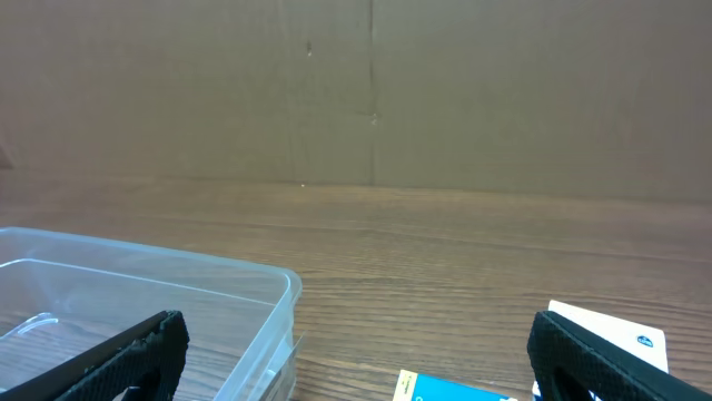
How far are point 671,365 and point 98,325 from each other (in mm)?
520

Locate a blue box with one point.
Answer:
(456, 389)

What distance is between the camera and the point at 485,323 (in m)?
0.345

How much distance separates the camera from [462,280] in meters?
0.405

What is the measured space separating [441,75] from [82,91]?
2.180ft

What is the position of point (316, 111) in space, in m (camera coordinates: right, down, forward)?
(-0.061, -0.147, 0.613)

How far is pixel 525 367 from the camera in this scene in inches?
11.74

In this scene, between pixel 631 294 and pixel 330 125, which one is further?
pixel 330 125

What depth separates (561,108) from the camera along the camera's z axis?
537 mm

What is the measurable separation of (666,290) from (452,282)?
22.0 centimetres

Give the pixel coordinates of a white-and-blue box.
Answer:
(606, 333)

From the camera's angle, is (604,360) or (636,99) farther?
(636,99)

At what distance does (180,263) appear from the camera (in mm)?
296

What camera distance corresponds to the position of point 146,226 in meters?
0.544

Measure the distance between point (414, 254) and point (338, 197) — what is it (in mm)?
199

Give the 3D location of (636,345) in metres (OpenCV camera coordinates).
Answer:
(0.211, 0.109, 0.265)

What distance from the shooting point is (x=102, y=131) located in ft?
2.340

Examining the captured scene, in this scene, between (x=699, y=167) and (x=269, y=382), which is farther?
(x=699, y=167)

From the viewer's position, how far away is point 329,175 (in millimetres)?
659
